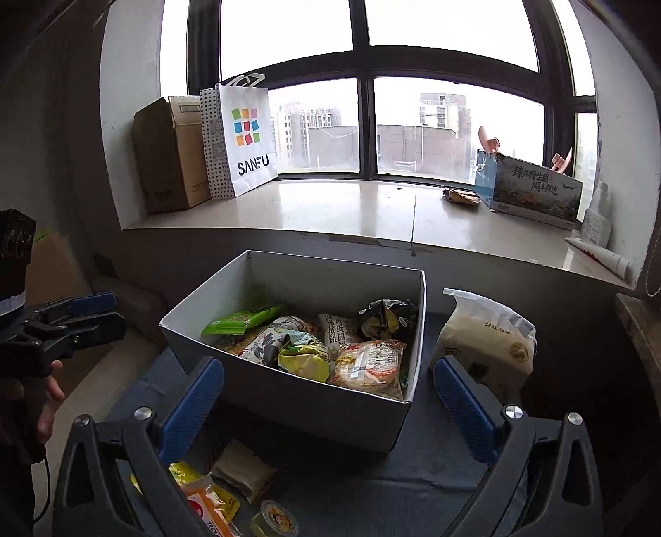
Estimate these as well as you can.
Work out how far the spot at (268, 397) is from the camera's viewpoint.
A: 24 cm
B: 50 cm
A: 24 cm
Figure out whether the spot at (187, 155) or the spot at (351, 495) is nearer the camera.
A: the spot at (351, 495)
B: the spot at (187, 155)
A: the spot at (351, 495)
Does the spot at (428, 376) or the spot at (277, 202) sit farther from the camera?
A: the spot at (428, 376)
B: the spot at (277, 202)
B: the spot at (277, 202)
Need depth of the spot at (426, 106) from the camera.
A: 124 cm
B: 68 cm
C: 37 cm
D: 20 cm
B: 68 cm
